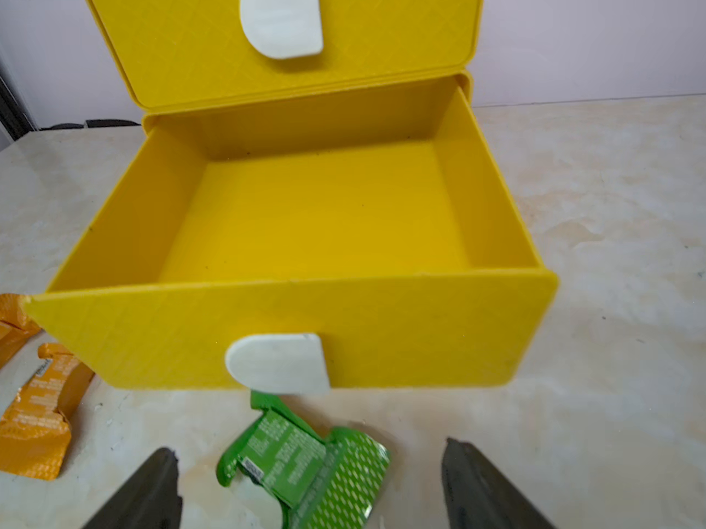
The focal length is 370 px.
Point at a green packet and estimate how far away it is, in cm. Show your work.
Location: (323, 476)
Edges: (221, 456), (364, 523)
Size in the image = √((364 − 221)² + (523 − 456)²) = 158 px
Actual size ≈ 8.3 cm
Depth = focal length × actual size / size in the image = 370 × 8.3 / 158 = 19.4 cm
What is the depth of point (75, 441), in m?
0.25
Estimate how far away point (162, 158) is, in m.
0.23
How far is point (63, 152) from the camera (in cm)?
59.2
